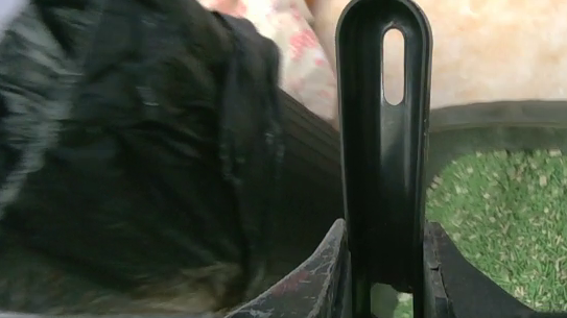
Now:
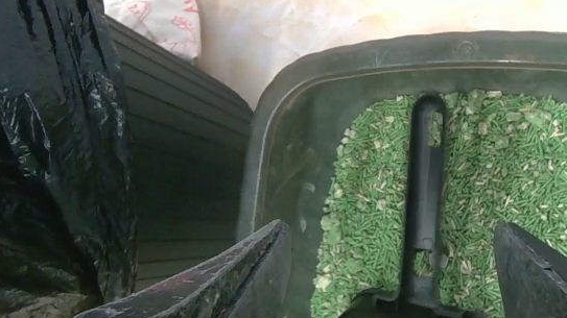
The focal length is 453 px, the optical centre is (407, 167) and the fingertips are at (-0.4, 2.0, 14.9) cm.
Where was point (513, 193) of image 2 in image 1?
[564, 234]
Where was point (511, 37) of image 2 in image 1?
[547, 104]
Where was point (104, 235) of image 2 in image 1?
[260, 227]
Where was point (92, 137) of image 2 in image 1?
[263, 161]
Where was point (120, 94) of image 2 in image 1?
[284, 135]
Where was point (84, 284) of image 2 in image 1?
[242, 259]
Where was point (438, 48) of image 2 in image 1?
[494, 111]
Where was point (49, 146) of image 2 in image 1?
[241, 161]
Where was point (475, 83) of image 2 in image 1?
[538, 143]
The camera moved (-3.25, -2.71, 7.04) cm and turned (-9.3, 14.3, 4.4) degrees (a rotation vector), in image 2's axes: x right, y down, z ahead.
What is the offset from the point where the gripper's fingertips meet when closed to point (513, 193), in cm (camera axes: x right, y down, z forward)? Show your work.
Same point in image 1: (564, 234)
Lens distortion: small
Without the rotation = (564, 234) rotated by (9.3, -14.3, -4.4) degrees = (446, 151)
Disparity in x = 446 − 513 = -67 px
Pixels from centre = 446 − 407 = 39 px
Depth = (focal length × move right − pixels from centre × move ahead) ÷ disparity = (453 × (-3.25) − 39 × 7.04) ÷ (-67) = (-1472.25 − 274.56) ÷ (-67) = -1746.81 ÷ (-67) = 26.1 cm
Right of the camera = (x − centre x) × depth ÷ focal length = (513 − 407) × 26.1 ÷ 453 = 6.1 cm
Down from the camera = (y − centre y) × depth ÷ focal length = (193 − 167) × 26.1 ÷ 453 = 1.5 cm
Offset = (right, down, depth) − fingertips = (6.1, 1.5, 26.1) − (-0.4, 2.0, 14.9) = (6.5, -0.5, 11.2) cm
If I closed now, would that point be between the fingertips? no
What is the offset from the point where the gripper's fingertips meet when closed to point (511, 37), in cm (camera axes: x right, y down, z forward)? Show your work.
Same point in image 1: (547, 104)
Lens distortion: small
Without the rotation = (547, 104) rotated by (9.3, -14.3, -4.4) degrees = (425, 24)
Disparity in x = 425 − 511 = -86 px
Pixels from centre = 425 − 407 = 18 px
Depth = (focal length × move right − pixels from centre × move ahead) ÷ disparity = (453 × (-3.25) − 18 × 7.04) ÷ (-86) = (-1472.25 − 126.72) ÷ (-86) = -1598.97 ÷ (-86) = 18.6 cm
Right of the camera = (x − centre x) × depth ÷ focal length = (511 − 407) × 18.6 ÷ 453 = 4.3 cm
Down from the camera = (y − centre y) × depth ÷ focal length = (37 − 167) × 18.6 ÷ 453 = -5.3 cm
Offset = (right, down, depth) − fingertips = (4.3, -5.3, 18.6) − (-0.4, 2.0, 14.9) = (4.7, -7.3, 3.7) cm
If I closed now, would that point be between the fingertips? no
